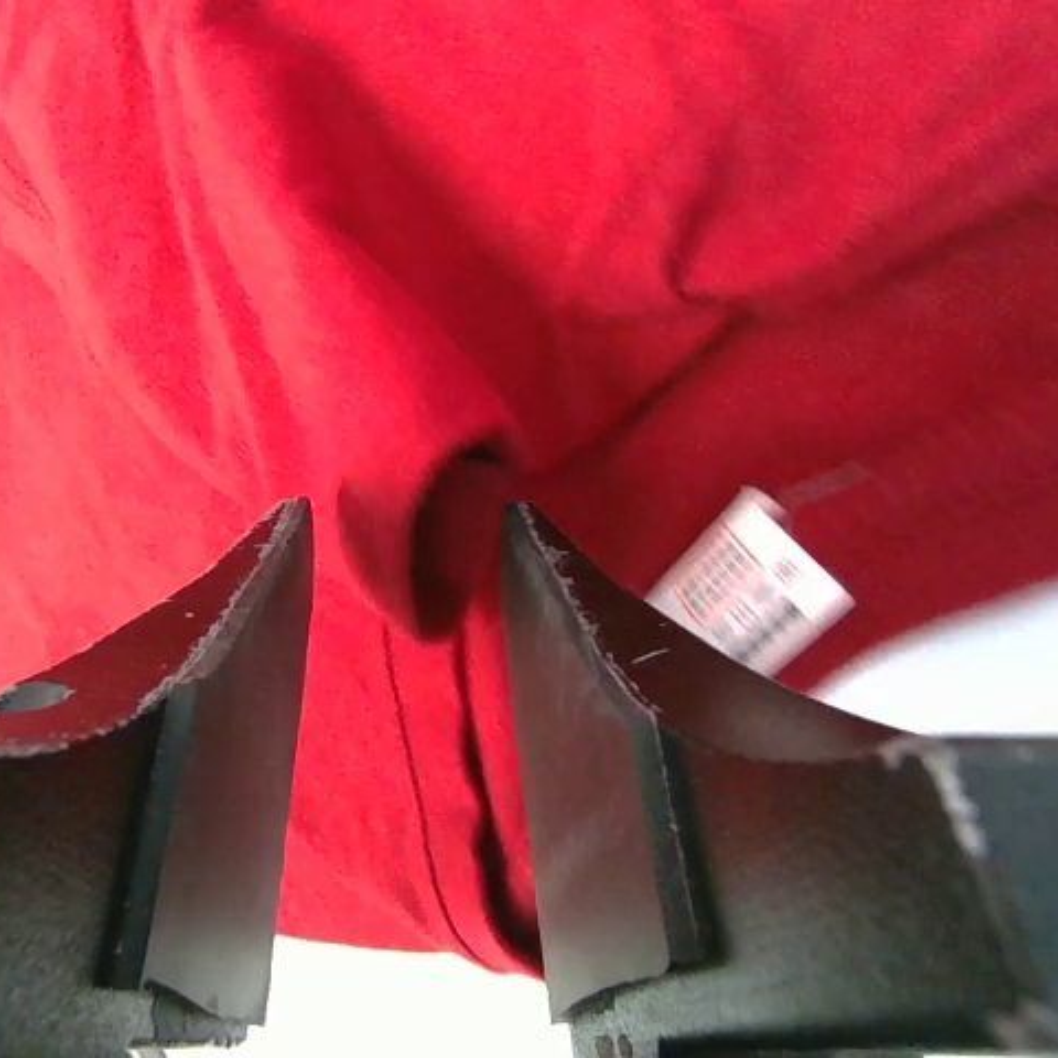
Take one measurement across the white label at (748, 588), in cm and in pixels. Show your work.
True size ≈ 2.1 cm
Edges: (698, 538), (807, 647)
Apparent size = √((807 − 698)² + (647 − 538)²) = 154 px
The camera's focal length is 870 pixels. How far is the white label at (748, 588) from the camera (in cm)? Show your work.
Depth = focal length × true size / apparent size = 870 × 2.1 / 154 = 11.9 cm
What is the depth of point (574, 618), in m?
0.095
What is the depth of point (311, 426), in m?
0.149
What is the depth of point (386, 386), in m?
0.135
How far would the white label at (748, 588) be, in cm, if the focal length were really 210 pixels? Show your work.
Depth = focal length × true size / apparent size = 210 × 2.1 / 154 = 2.9 cm
